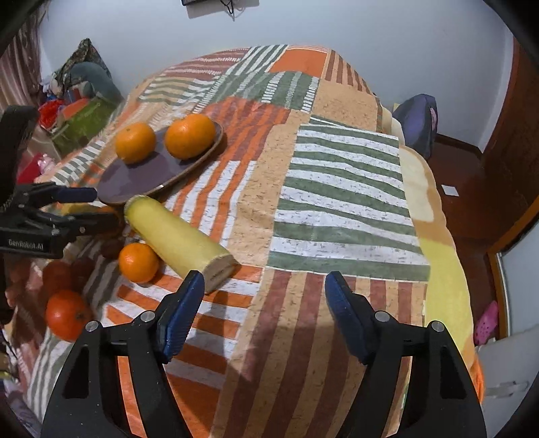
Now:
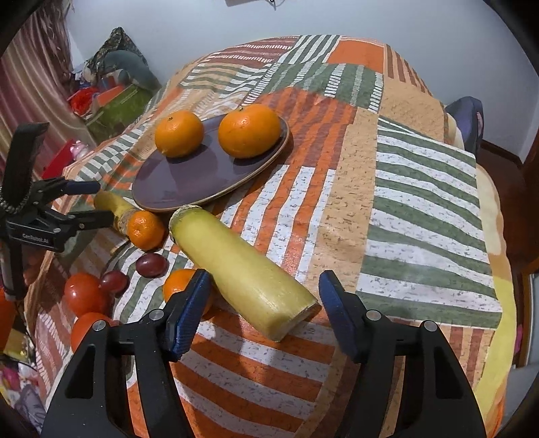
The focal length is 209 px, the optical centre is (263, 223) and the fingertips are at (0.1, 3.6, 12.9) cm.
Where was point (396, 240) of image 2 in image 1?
[304, 208]
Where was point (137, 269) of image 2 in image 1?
[101, 253]
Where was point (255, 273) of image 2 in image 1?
[189, 243]
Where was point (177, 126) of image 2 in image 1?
[133, 136]
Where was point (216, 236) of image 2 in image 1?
[160, 218]
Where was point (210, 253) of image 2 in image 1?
[155, 231]
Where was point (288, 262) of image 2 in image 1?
[214, 233]
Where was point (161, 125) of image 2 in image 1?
[120, 136]
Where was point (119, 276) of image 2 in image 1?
[86, 261]
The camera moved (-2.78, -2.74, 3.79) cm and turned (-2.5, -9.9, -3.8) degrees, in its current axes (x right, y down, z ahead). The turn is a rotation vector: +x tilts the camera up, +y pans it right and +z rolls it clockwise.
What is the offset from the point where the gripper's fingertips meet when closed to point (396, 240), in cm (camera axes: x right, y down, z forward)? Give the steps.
Match in image 1: (304, 208)
Lens distortion: too large to triangulate
Estimated depth ≈ 12.1 cm
Right of the camera ≈ 9.1 cm
Down from the camera ≈ 1.2 cm
From the fingertips = (right, down, depth) − fingertips = (9.1, 1.2, 12.1) − (0.1, 3.6, 12.9) = (9.0, -2.4, -0.8) cm
Would the fingertips close on that exact spot? no
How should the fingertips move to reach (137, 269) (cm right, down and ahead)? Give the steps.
Match in image 1: (101, 253)
Lens distortion: too large to triangulate
Estimated depth ≈ 14.7 cm
Right of the camera ≈ -10.4 cm
Down from the camera ≈ 3.8 cm
From the fingertips = (right, down, depth) − fingertips = (-10.4, 3.8, 14.7) − (0.1, 3.6, 12.9) = (-10.5, 0.2, 1.8) cm
Would the fingertips close on that exact spot? no
